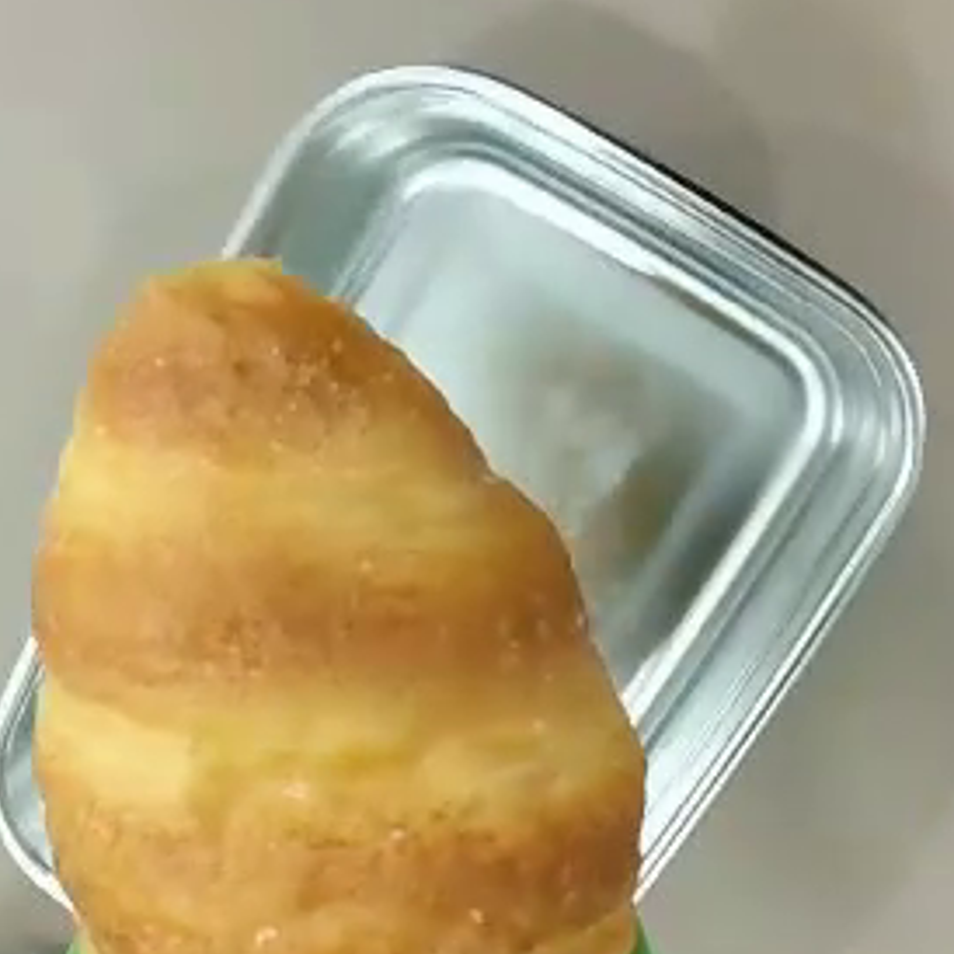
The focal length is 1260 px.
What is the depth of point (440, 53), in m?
0.260
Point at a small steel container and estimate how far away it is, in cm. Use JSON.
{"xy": [670, 377], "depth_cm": 25.9}
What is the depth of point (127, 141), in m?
0.279
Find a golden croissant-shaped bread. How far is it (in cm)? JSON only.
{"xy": [339, 757], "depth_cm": 9.1}
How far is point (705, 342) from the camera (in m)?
0.256
